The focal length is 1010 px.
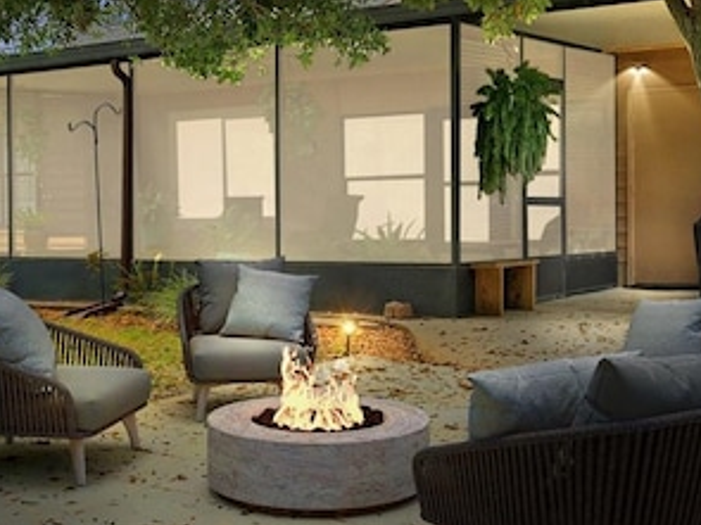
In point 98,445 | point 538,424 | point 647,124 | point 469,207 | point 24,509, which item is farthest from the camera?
point 647,124

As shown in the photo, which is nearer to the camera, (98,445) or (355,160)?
(98,445)

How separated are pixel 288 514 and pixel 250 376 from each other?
74.8 inches

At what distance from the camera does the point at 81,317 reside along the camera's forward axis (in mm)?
10667

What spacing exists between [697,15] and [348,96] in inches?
204

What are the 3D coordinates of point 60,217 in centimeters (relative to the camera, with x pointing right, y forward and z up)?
(-360, 1272, 56)

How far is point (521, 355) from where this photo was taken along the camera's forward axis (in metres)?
7.80

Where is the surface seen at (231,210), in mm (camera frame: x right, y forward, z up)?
(-1306, 11237, 578)

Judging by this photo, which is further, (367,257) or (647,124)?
(647,124)

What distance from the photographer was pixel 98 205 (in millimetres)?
12328

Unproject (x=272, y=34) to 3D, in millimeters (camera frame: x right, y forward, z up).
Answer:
(-566, 7377, 1657)

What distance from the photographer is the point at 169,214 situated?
11.7 meters

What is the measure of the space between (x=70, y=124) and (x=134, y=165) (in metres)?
1.29

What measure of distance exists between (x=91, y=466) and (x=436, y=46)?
618 cm

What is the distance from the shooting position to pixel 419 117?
10.0m

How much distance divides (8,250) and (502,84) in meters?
7.35

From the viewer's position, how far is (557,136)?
1112 centimetres

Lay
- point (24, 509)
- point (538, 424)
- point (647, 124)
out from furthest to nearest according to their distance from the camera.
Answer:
point (647, 124) > point (24, 509) > point (538, 424)

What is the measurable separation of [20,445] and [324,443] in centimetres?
214

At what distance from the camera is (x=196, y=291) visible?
6.50 m

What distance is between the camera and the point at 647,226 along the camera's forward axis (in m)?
12.7

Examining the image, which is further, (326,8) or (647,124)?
(647,124)

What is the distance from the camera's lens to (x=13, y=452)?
5.23m
